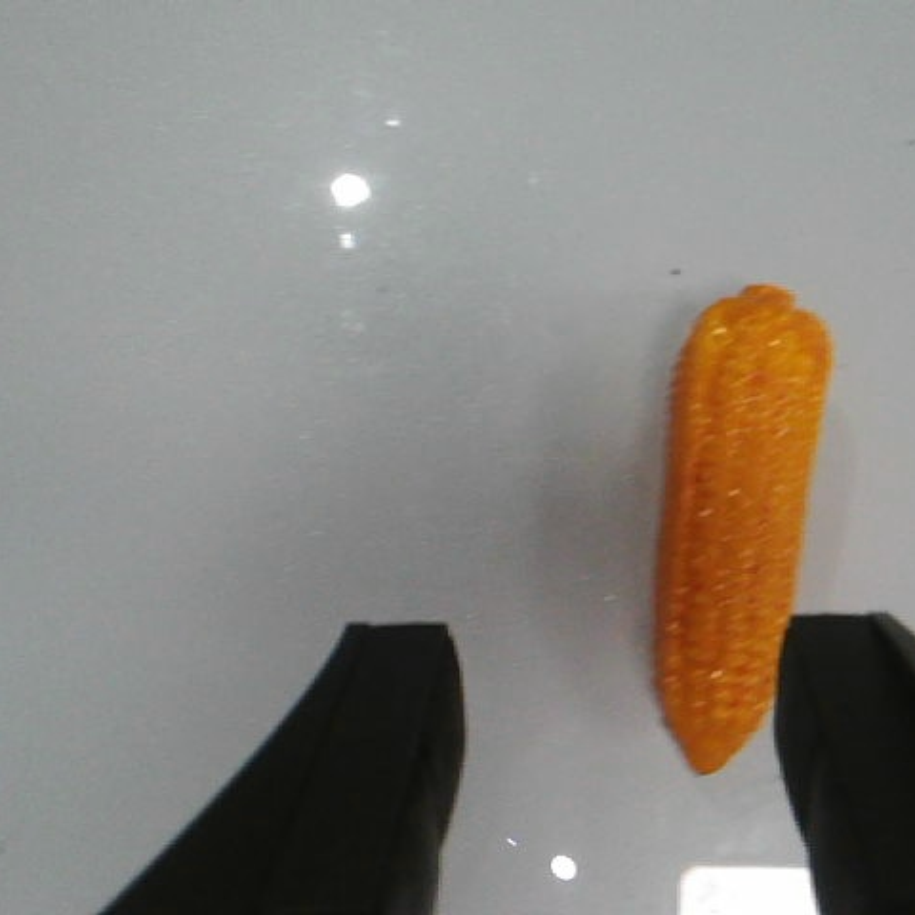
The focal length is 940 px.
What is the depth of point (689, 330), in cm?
31.7
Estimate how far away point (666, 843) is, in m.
0.281
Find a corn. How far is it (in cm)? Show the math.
Position in the image: (750, 382)
Endpoints: (690, 763), (766, 287)
Apparent size = sqrt((766 - 690)^2 + (763 - 287)^2) = 482 px
Actual size ≈ 14.0 cm
Distance from the camera = focal length * actual size / apparent size = 940 * 14.0 / 482 = 27.3 cm
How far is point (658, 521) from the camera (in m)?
0.303
